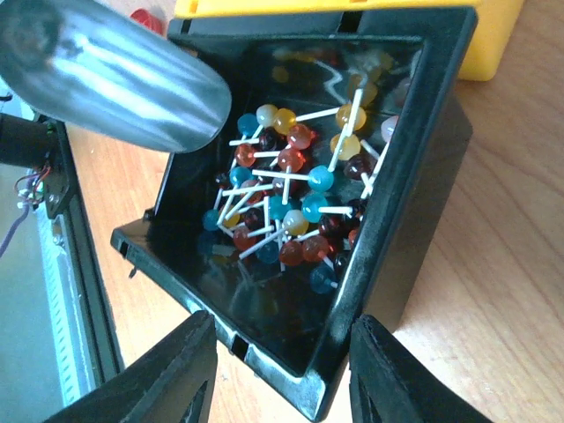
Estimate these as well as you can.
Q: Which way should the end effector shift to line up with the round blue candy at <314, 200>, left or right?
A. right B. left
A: A
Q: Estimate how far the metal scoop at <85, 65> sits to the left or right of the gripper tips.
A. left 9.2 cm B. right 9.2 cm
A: A
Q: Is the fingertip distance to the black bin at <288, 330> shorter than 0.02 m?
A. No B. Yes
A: A
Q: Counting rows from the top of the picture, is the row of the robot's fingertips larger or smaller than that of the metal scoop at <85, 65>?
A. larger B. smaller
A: A
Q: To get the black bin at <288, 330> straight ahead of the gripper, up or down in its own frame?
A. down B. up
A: A
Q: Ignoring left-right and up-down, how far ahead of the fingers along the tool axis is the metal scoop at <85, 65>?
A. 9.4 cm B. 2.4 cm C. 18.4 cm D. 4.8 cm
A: A
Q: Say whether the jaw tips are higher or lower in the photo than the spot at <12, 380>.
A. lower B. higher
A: B
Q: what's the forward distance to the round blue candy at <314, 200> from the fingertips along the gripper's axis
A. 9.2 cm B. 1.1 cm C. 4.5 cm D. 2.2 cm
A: A
